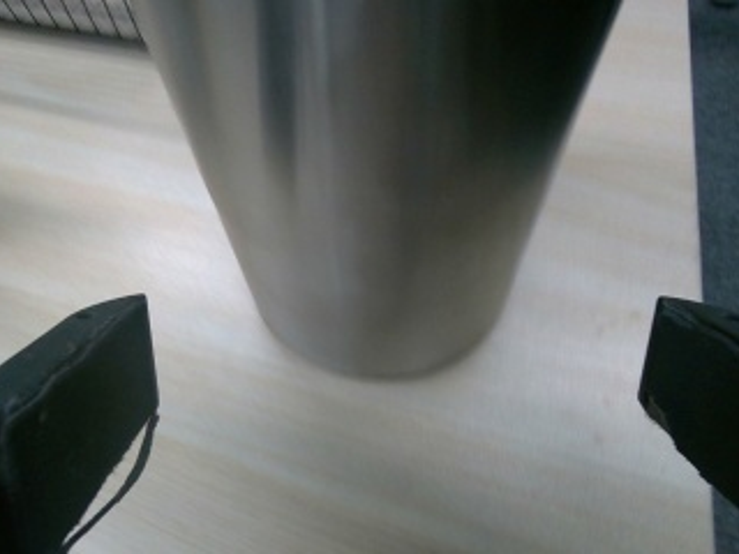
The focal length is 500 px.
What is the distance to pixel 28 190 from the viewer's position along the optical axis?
0.662ft

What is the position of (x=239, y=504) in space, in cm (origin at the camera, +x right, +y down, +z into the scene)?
(-3.5, 6.1, 13.3)

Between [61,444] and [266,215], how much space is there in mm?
59

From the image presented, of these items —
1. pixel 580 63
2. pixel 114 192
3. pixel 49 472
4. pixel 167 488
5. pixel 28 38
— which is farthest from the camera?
pixel 28 38

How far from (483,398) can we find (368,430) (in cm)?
3.5

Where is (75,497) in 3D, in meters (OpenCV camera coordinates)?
(-0.039, 0.029, 0.064)

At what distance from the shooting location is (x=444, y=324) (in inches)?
5.21

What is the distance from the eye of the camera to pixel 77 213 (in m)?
0.194

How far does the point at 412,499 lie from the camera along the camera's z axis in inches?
5.24

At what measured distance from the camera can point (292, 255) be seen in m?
0.113

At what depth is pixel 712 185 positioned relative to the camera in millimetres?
1028

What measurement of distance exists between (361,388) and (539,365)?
0.054 m

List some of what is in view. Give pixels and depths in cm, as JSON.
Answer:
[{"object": "tumbler", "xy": [372, 174], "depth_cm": 8.9}]

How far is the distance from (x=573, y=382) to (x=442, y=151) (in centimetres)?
9.6

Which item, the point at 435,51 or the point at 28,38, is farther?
the point at 28,38

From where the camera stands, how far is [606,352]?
15.6cm

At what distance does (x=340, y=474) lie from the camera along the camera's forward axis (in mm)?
137

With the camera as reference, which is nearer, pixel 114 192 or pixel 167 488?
pixel 167 488
